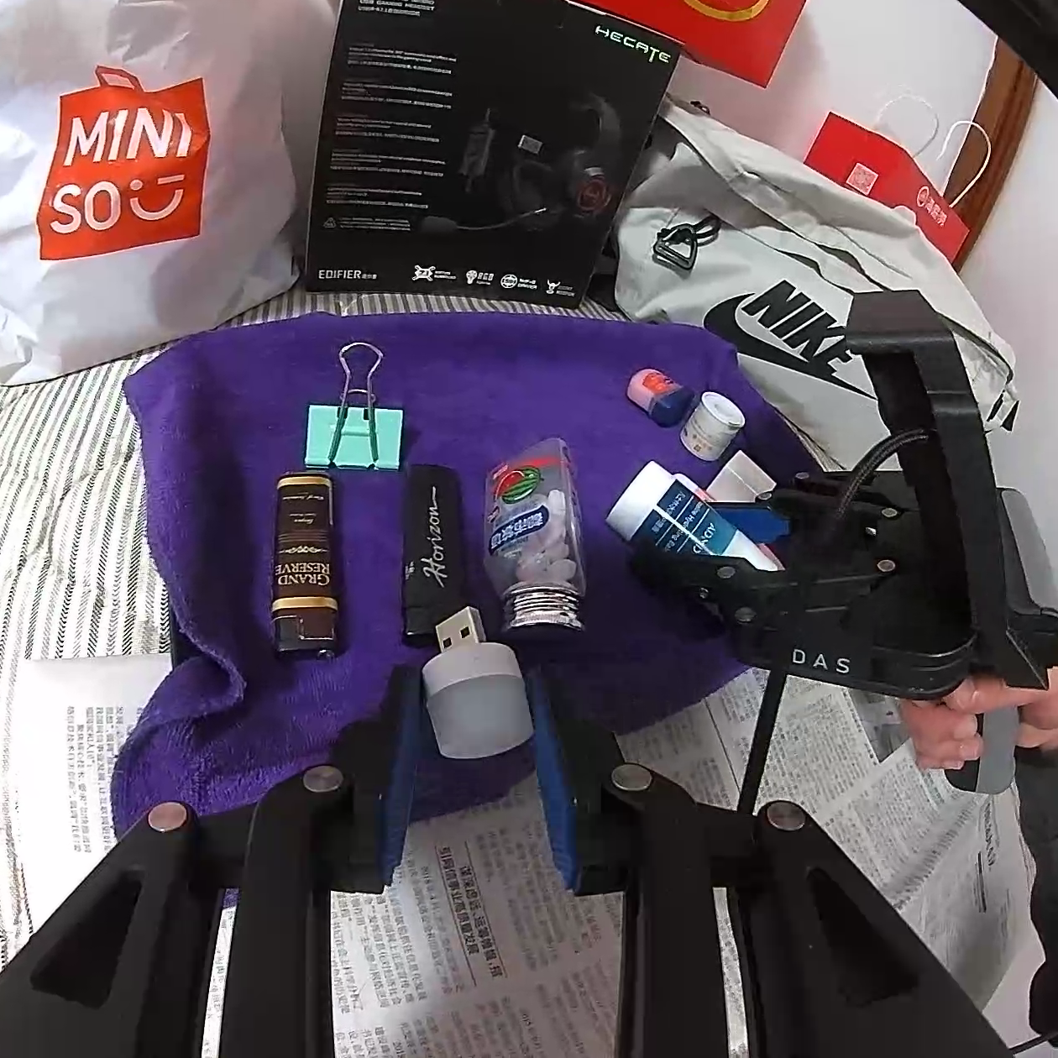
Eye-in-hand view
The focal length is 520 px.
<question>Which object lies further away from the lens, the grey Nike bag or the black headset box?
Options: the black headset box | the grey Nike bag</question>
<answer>the grey Nike bag</answer>
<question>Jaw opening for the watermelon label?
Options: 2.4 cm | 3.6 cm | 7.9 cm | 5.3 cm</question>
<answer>3.6 cm</answer>
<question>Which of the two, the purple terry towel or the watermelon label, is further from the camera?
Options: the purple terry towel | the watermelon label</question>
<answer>the purple terry towel</answer>
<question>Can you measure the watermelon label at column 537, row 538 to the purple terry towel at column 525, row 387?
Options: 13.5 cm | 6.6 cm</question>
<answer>13.5 cm</answer>
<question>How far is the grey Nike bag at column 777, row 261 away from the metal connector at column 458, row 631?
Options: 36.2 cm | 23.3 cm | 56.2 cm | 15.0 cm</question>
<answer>36.2 cm</answer>
